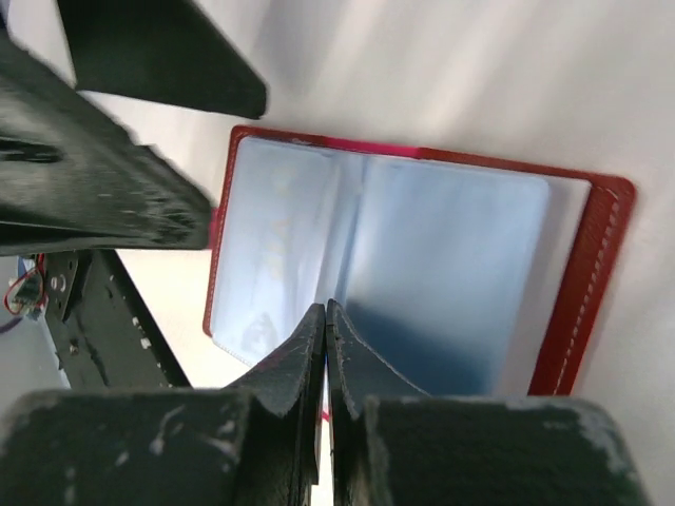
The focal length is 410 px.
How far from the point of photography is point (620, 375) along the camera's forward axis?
0.327 ft

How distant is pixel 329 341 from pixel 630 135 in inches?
3.55

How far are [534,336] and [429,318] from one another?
0.092 ft

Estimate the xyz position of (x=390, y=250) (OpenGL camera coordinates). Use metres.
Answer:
(0.017, 0.002, -0.130)

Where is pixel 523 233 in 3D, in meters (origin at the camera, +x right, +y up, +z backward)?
(0.047, 0.006, -0.103)

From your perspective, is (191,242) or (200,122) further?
(200,122)

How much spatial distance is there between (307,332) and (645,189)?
91 millimetres

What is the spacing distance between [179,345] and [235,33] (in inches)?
6.60

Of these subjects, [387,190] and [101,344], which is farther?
[101,344]

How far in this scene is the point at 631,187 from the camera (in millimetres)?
99

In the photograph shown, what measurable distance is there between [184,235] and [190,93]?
90mm

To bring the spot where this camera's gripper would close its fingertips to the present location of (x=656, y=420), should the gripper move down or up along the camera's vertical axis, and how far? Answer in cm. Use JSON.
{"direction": "down", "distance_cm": 1.9}

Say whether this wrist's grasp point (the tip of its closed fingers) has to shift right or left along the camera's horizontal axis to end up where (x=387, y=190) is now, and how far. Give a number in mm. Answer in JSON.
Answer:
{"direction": "right", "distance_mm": 20}

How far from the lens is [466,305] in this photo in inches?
4.44

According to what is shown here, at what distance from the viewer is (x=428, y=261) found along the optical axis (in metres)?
0.121

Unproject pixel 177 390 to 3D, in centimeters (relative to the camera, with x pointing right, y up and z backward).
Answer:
(-1.3, -1.1, -3.5)

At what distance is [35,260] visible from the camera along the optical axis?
36.9cm

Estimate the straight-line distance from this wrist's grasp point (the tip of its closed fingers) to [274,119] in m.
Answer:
0.090

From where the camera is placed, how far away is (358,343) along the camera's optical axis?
0.104 metres

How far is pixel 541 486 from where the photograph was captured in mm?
29

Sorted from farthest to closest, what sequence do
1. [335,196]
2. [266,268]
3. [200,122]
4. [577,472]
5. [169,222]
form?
[200,122], [266,268], [335,196], [169,222], [577,472]

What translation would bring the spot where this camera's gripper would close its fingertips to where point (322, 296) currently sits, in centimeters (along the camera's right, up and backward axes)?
(-0.2, 0.5, -0.2)

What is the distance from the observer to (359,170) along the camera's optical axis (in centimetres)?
14.0

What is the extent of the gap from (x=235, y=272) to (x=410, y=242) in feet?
0.289

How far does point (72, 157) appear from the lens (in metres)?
0.085

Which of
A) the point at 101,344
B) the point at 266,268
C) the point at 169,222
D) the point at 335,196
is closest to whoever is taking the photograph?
the point at 169,222

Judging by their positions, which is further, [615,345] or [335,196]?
[335,196]
